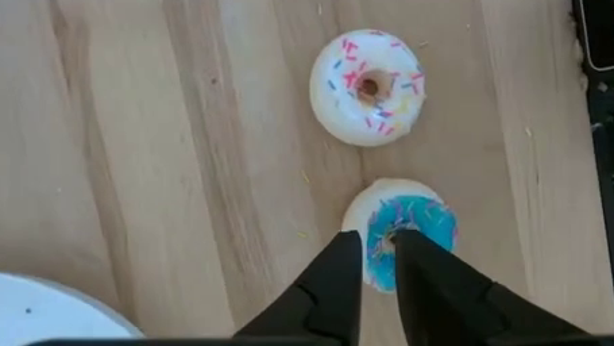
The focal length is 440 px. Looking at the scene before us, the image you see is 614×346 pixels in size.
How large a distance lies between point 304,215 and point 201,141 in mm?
57

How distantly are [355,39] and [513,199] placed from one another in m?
0.11

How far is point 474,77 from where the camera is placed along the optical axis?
201 mm

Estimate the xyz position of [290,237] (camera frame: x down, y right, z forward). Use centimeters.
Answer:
(2.9, -0.7, 20.3)

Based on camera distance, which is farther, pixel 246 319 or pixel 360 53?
pixel 246 319

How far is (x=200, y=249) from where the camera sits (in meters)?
0.20

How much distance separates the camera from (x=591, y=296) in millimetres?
210

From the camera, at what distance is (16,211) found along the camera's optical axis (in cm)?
19.8

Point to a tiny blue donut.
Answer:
[431, 219]

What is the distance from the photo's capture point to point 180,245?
0.660ft

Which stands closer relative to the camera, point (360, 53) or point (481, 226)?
point (360, 53)

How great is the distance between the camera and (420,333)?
83 millimetres

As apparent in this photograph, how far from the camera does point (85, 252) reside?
0.20m

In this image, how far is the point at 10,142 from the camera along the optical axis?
19.6cm

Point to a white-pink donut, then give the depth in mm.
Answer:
[369,87], 180 mm

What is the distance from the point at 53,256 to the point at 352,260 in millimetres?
167

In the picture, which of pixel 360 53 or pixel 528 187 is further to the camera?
pixel 528 187

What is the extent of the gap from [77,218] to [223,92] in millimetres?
85

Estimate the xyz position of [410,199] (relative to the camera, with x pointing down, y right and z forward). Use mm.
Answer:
(11, 45, 185)
